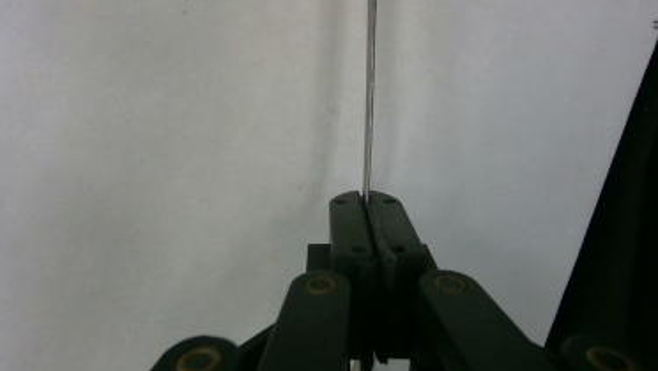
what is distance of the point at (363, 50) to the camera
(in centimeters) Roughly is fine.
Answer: 12
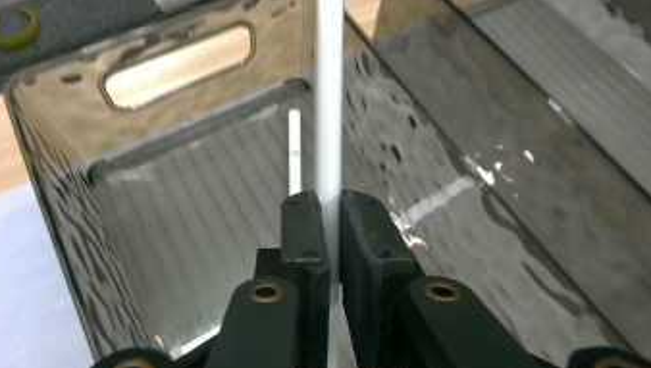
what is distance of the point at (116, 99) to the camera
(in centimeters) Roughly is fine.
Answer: 21
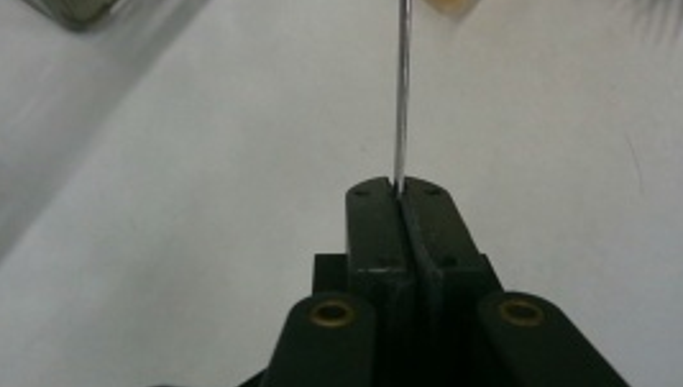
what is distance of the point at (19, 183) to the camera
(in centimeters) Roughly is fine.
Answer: 18
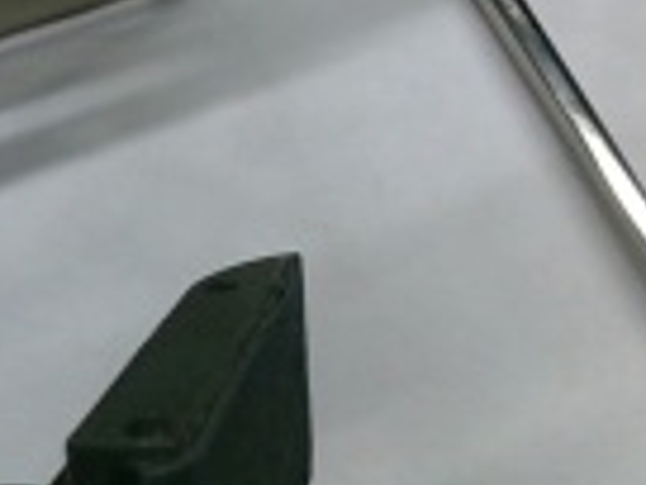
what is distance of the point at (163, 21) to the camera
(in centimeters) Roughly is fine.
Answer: 19
